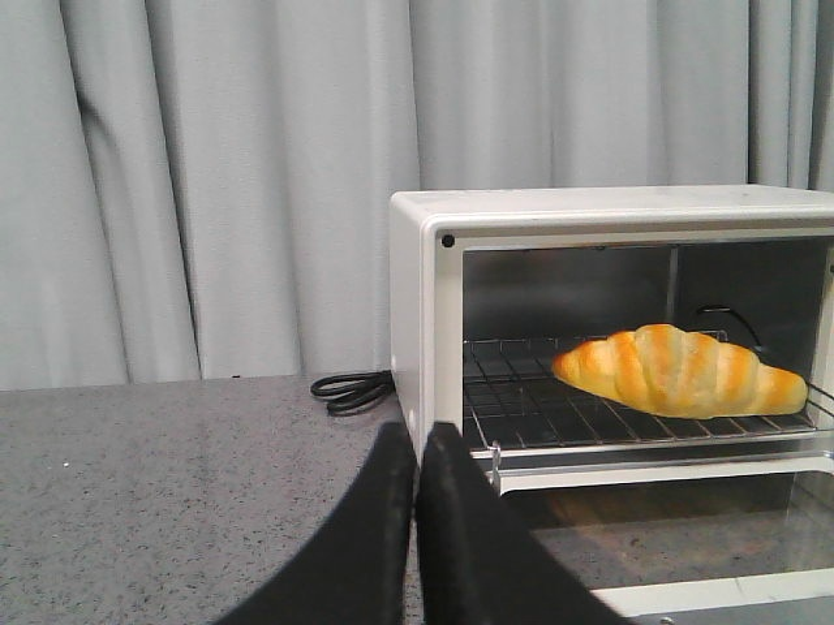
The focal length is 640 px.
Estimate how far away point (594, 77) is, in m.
0.686
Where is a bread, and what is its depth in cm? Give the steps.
Pixel: (661, 370)
Opposite edges: (670, 415), (691, 332)
Size in pixels = sqrt((691 - 670)^2 + (415 - 332)^2) = 86 px
Real size: about 5.7 cm
Distance from the camera = focal length * real size / size in pixels = 640 * 5.7 / 86 = 42.4 cm
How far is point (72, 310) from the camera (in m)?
0.665
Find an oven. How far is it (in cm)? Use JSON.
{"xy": [679, 514], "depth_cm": 43.7}
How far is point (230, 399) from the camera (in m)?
0.637
